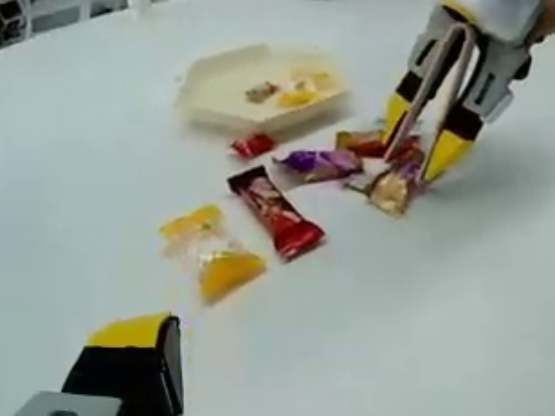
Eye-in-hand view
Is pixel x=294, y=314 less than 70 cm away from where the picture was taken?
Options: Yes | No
Yes
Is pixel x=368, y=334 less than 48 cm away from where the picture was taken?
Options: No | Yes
Yes
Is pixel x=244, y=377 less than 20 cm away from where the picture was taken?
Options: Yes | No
No
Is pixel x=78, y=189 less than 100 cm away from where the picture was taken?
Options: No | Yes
Yes
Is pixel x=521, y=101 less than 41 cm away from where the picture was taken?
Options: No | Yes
No
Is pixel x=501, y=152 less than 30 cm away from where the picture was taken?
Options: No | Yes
No
